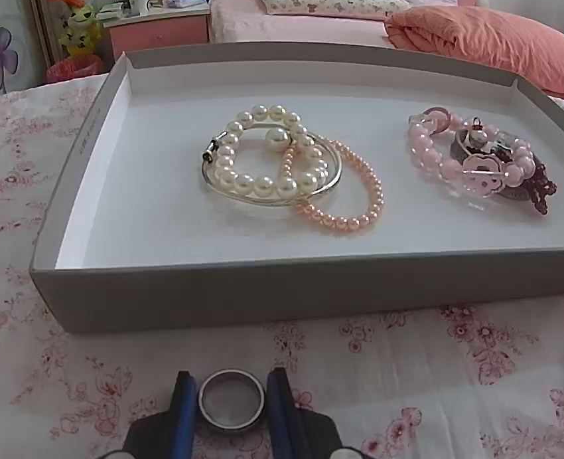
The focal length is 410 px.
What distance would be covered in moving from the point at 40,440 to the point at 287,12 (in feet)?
5.59

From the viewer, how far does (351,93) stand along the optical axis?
0.921 feet

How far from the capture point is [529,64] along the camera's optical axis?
0.97 metres

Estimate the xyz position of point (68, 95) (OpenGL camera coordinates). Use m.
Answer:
(-0.166, 0.114, -0.285)

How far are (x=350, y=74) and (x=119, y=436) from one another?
10.79 inches

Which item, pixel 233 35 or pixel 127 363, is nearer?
pixel 127 363

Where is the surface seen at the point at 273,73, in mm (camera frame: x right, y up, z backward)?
(-4, 112, -278)

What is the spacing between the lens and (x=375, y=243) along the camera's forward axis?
0.17 meters

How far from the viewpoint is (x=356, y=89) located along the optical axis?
28.6cm

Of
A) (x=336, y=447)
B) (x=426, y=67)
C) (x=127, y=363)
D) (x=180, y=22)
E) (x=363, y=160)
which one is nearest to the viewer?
(x=336, y=447)

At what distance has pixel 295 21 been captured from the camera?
4.737ft

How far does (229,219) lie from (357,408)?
3.81 inches

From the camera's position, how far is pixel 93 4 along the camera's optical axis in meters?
1.63

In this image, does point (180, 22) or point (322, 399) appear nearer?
point (322, 399)

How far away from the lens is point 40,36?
167.3 cm

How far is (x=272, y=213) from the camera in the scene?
0.600 feet

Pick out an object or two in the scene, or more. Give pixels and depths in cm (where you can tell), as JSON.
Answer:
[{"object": "grey tray", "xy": [300, 292], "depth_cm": 12.8}, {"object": "nightstand", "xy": [161, 26], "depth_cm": 159.3}, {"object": "bed", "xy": [334, 27], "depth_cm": 142.3}, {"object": "silver ring", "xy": [232, 402]}]

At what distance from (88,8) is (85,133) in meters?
1.92
